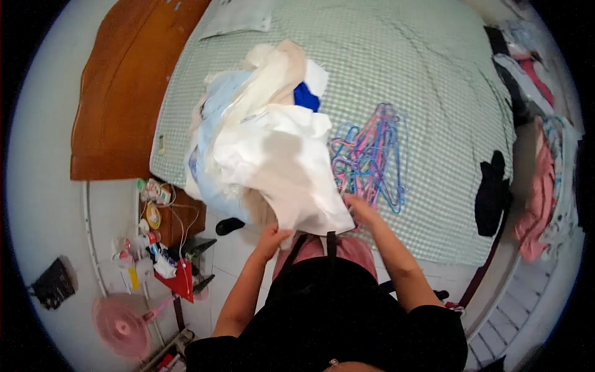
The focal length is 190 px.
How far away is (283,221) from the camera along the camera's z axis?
44.4 cm

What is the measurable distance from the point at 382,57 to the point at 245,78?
25.03 inches

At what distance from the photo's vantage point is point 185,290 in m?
1.02

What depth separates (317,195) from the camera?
0.78m

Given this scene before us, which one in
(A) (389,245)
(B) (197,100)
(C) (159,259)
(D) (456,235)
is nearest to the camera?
(A) (389,245)

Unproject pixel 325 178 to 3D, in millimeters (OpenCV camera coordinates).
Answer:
(108, -22, 747)

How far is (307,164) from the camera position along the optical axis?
30.35 inches

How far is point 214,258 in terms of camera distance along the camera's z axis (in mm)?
1451

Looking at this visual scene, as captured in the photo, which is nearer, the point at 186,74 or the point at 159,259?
the point at 186,74

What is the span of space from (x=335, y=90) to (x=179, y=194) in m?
1.03

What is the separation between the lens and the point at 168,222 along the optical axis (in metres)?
1.00

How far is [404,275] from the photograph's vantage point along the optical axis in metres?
0.34

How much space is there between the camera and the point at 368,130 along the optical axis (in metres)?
0.72

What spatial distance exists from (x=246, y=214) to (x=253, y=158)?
256 mm

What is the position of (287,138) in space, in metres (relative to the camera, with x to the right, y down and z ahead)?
(-0.045, -0.187, 0.770)

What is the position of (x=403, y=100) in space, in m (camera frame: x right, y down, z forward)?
(0.451, -0.361, 0.678)

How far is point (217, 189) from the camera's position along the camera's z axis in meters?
0.79

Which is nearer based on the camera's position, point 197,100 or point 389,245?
point 389,245

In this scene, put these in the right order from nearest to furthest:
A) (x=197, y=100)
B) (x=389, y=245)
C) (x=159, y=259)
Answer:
(x=389, y=245), (x=197, y=100), (x=159, y=259)

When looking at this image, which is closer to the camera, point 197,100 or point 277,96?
point 277,96

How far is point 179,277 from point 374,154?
1396mm

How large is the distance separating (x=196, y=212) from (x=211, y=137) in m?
0.70

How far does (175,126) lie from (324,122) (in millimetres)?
793
